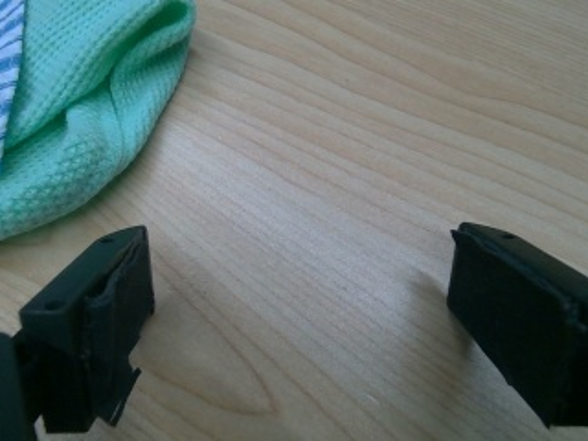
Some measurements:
### Give the depth of the spot at (76, 162) relative to the camera. Use cm. Just the number.
10.6

### The spot at (476, 166) is how far from the camera, in cm? Just the number.
13.2

### which one is more distant the spot at (585, 72) or the spot at (344, 212)
spot at (585, 72)

### Quick one: depth of the spot at (237, 113), in cm? Just the number.
13.6

### Could you estimate how far the spot at (8, 315) is from the camera, in cm? Just the number.
10.0

